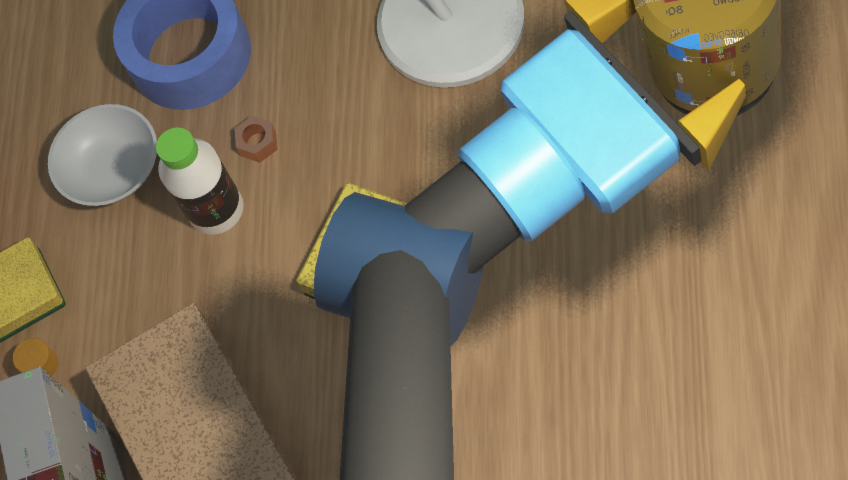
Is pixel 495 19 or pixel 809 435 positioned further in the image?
pixel 495 19

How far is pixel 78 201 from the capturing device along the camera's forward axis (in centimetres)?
131.7

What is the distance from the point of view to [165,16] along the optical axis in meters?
1.392

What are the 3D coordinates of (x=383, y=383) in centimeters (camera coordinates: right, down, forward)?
(-2.1, 7.4, 81.2)

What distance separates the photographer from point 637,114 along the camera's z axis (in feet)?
3.066

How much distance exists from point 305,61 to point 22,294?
1.024 feet

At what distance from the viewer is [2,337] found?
1.299 meters

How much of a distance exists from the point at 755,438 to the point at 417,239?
0.389m

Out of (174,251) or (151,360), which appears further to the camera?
(174,251)

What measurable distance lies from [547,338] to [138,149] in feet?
1.294

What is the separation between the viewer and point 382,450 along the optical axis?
30.14 inches

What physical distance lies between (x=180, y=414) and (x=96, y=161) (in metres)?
0.268

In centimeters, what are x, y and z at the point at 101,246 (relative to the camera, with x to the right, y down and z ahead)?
(-27.2, 0.5, 132.7)

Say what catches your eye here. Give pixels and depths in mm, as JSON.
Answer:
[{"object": "nut", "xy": [253, 129], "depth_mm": 1341}, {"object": "cylinder", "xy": [34, 356], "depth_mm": 1268}]

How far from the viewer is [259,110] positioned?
1357mm

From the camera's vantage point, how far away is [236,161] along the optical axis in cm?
134.0

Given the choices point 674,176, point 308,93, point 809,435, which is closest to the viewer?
point 809,435

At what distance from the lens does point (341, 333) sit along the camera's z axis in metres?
1.261
